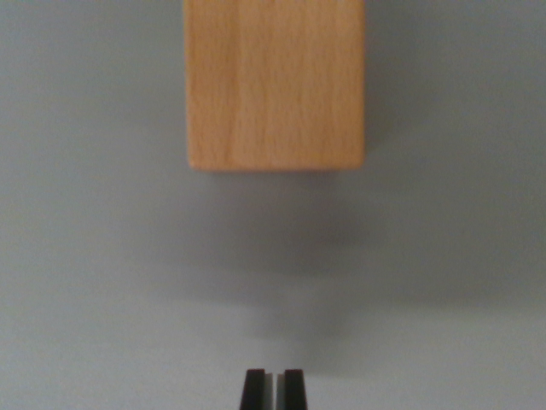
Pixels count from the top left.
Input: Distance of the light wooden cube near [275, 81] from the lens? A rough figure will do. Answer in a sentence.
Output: That's 13cm.
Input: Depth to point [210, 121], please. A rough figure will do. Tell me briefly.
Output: Approximately 13cm.
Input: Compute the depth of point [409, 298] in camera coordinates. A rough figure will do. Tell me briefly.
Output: 17cm, roughly.
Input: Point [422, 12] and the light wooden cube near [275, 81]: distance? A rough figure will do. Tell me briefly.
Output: Just about 7cm.
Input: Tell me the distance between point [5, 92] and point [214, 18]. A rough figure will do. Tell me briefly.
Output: Approximately 8cm.
